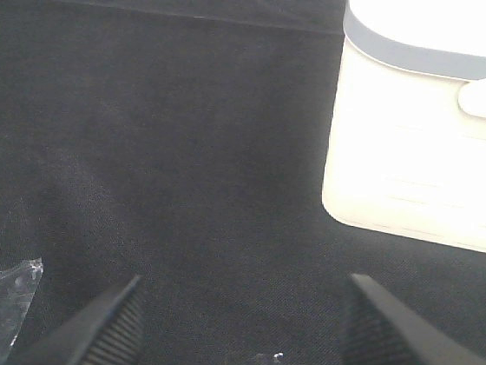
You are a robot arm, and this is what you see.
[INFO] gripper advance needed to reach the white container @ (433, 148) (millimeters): 207
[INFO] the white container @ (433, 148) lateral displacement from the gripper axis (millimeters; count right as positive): 144
